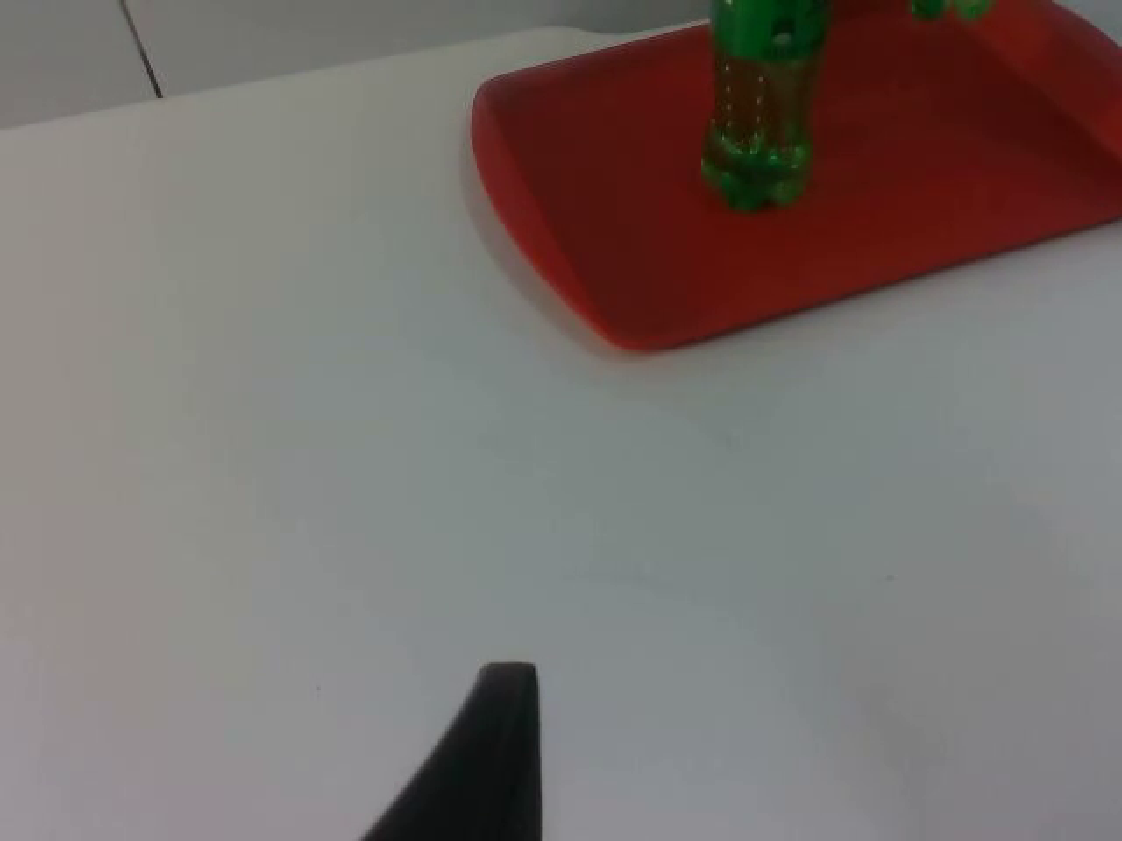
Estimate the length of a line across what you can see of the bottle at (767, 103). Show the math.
Actual span ≈ 4.8 cm
Endpoints: (717, 101), (810, 106)
Span in the image = √((810 - 717)² + (106 - 101)²) = 93 px
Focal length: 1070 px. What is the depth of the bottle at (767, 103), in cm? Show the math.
Depth = focal length · actual span / span in the image = 1070 · 4.8 / 93 = 55.2 cm
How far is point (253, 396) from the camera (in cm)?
53.5
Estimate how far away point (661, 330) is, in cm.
54.4
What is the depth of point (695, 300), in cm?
55.9
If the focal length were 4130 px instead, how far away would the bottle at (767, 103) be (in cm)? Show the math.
Depth = focal length · actual span / span in the image = 4130 · 4.8 / 93 = 213.2 cm
